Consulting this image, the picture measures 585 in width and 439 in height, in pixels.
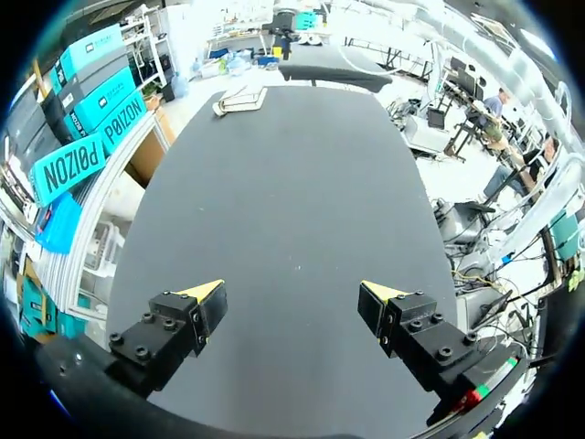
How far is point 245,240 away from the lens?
328 millimetres

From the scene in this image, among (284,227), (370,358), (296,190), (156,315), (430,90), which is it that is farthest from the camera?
(430,90)

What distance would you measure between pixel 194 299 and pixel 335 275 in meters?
0.253

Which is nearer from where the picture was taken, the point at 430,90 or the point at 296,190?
the point at 296,190

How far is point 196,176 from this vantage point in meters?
0.413

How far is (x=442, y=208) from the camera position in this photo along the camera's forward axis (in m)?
0.941

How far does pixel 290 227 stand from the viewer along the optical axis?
0.341 meters

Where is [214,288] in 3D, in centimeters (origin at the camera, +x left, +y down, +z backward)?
(4.4, 3.9, -9.7)

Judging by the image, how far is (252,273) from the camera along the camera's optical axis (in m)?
0.299

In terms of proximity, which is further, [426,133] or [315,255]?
[426,133]

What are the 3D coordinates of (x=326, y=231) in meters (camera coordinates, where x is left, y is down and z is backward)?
(-0.061, 0.024, -0.336)

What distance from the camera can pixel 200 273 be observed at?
0.974 feet

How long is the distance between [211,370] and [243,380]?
5.3 centimetres

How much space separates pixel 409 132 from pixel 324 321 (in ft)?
5.999

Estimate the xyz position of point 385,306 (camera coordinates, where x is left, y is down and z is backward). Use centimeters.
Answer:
(-4.3, 4.1, -7.6)

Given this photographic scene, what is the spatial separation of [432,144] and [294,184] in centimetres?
174.9

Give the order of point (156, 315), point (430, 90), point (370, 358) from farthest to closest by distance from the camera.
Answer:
point (430, 90) → point (370, 358) → point (156, 315)

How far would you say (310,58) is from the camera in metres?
0.956

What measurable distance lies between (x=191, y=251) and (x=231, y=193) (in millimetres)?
144

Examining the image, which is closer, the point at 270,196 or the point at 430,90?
the point at 270,196

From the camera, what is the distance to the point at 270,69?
2803 mm

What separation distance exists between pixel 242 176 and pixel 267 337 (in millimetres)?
322

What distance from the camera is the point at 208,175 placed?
0.412 m
